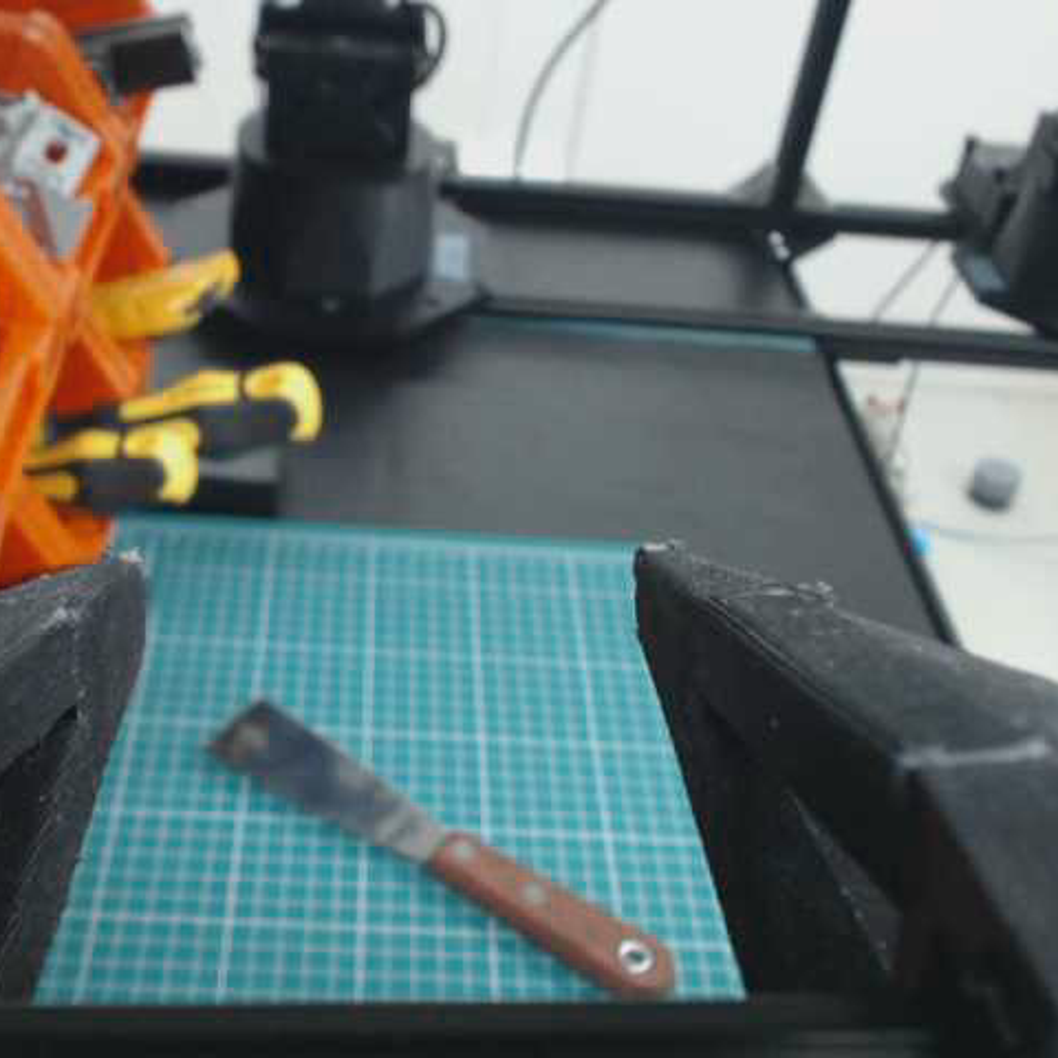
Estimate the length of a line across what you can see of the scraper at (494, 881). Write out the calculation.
Real size ≈ 21.8 cm
Edge pixels: (229, 722), (673, 989)
Apparent size = sqrt((673 - 229)^2 + (989 - 722)^2) = 518 px
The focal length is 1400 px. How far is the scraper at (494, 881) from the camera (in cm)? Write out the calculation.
Distance = focal length * real size / apparent size = 1400 * 21.8 / 518 = 58.9 cm
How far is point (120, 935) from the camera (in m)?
0.523
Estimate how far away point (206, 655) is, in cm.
65.2
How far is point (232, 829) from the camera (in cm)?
57.1
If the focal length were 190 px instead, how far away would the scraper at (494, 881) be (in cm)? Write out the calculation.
Distance = focal length * real size / apparent size = 190 * 21.8 / 518 = 8.0 cm
